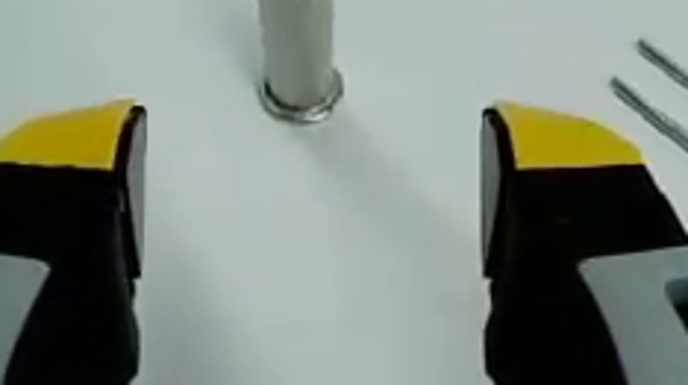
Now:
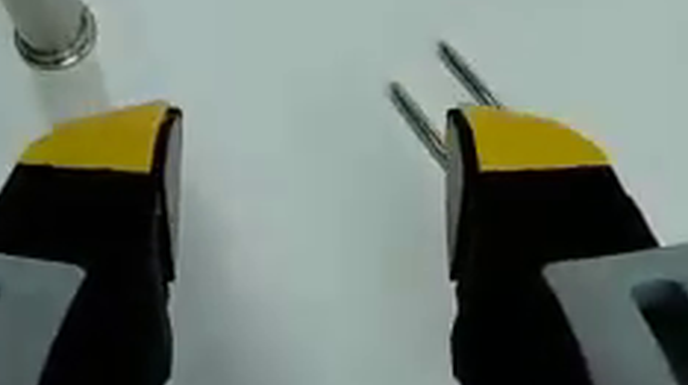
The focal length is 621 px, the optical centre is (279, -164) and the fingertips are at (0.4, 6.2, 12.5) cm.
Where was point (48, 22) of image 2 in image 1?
[311, 77]
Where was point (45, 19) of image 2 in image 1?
[309, 74]
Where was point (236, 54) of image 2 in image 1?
[440, 95]
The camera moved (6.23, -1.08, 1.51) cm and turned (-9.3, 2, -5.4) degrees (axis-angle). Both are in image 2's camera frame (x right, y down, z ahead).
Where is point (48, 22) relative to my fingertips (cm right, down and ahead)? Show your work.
Same point in image 1: (311, 77)
Lens distortion: too large to triangulate
Estimated depth ≈ 15.6 cm
Right of the camera ≈ -6.3 cm
Down from the camera ≈ 5.1 cm
Offset = (right, down, depth) − fingertips = (-6.3, 5.1, 15.6) − (0.4, 6.2, 12.5) = (-6.7, -1.1, 3.1) cm
Between the fingers? no
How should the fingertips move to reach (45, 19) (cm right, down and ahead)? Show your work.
Same point in image 1: (309, 74)
Lens distortion: too large to triangulate
Estimated depth ≈ 15.5 cm
Right of the camera ≈ -6.3 cm
Down from the camera ≈ 5.0 cm
Offset = (right, down, depth) − fingertips = (-6.3, 5.0, 15.5) − (0.4, 6.2, 12.5) = (-6.7, -1.2, 3.0) cm
Between the fingers? no
